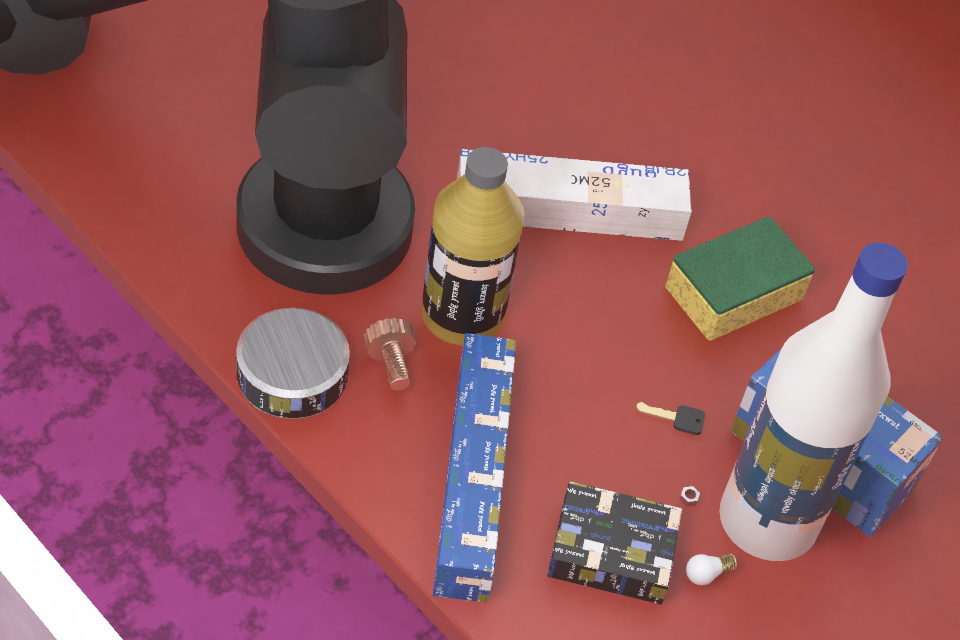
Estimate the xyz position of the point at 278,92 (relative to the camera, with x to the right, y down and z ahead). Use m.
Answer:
(-0.143, -0.161, 1.263)

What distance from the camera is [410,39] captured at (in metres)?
1.61

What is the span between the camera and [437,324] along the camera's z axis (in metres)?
1.39

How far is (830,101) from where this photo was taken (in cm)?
161.7

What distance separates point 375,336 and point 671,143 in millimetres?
363

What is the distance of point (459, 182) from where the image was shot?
1306 mm

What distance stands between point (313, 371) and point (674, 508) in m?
0.28

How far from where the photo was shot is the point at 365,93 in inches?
49.42

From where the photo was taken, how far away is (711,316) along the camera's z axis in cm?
141.1

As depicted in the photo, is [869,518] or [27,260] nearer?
[869,518]

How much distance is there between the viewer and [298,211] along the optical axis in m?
1.39

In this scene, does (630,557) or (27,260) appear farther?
(27,260)

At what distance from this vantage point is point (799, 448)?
3.937ft

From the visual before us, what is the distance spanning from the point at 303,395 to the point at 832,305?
453 millimetres

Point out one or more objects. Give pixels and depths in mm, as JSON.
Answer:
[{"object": "bulb", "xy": [709, 567], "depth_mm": 1276}, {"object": "bottle", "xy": [814, 417], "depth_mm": 1171}]

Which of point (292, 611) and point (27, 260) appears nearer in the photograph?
point (292, 611)

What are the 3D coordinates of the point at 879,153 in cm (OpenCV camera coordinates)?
(35.5, -14.8, 158.3)

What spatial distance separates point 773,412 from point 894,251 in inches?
6.13
